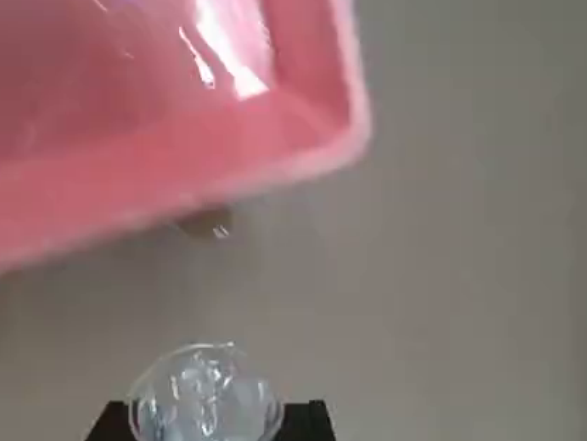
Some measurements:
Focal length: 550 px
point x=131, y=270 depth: 30.2 cm.
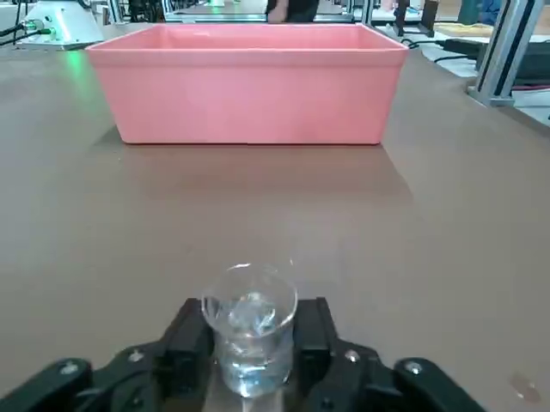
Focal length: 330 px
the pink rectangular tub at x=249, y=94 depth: 34.2 cm.
